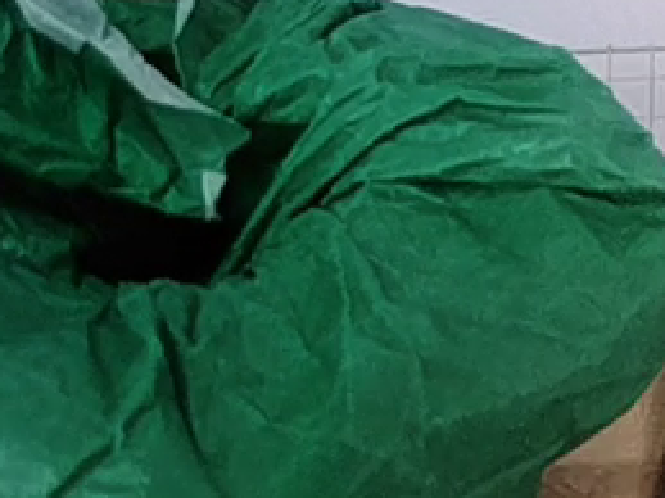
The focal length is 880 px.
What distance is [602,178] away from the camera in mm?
76

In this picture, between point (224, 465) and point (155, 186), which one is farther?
point (155, 186)

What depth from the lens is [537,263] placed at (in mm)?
72

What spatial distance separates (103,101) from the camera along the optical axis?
81mm

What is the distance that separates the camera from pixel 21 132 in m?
0.075

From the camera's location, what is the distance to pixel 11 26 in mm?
79

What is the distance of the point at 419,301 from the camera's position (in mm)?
68

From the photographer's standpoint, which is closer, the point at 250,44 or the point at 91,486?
the point at 91,486

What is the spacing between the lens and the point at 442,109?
8.2 centimetres

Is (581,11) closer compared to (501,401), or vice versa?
(501,401)

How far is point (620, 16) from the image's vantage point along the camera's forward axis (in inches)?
18.34

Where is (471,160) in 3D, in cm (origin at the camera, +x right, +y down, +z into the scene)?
(1.2, -0.8, 7.7)

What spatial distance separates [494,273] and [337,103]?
0.025 m

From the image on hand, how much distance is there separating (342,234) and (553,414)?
22 mm

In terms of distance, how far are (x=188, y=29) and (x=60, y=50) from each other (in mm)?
21

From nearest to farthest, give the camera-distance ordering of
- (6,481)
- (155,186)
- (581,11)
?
(6,481) < (155,186) < (581,11)

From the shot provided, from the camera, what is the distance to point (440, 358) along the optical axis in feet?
0.214

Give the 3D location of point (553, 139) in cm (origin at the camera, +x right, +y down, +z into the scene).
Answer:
(2.0, -0.9, 7.8)

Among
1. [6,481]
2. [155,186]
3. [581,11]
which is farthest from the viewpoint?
[581,11]

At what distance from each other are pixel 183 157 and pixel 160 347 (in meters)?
0.024

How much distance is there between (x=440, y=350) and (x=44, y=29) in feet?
0.155

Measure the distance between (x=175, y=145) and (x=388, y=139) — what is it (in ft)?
0.066

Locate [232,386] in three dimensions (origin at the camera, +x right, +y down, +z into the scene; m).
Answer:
(-0.007, 0.010, 0.063)
